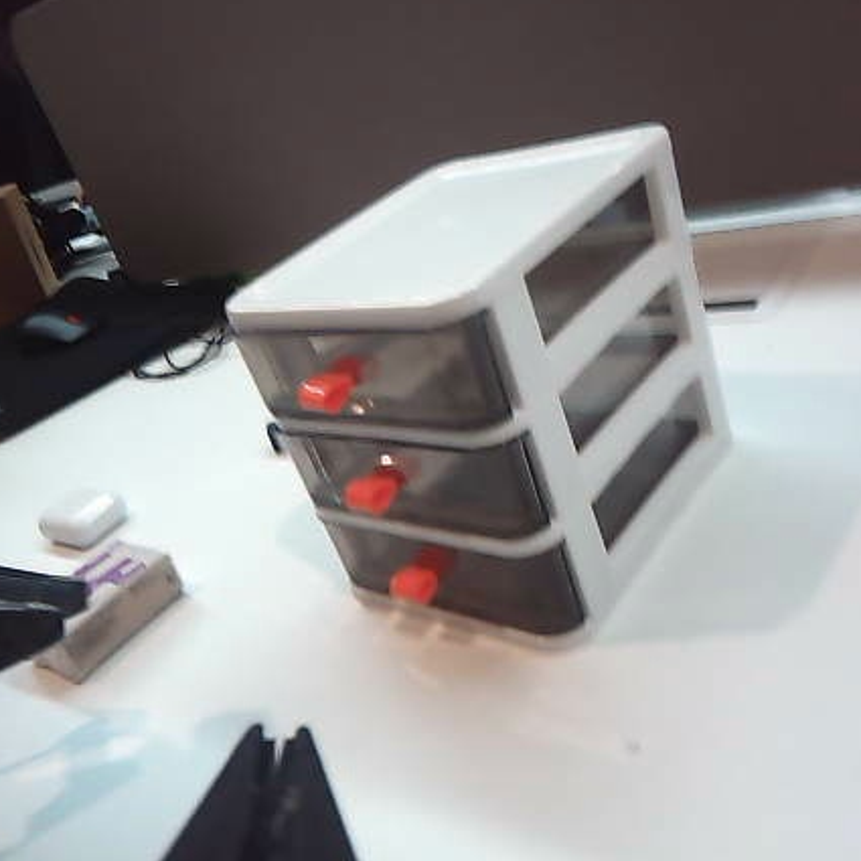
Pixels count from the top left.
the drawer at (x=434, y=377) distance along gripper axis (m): 0.215
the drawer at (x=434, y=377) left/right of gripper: right
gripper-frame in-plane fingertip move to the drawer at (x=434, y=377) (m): right: 0.027, down: 0.076
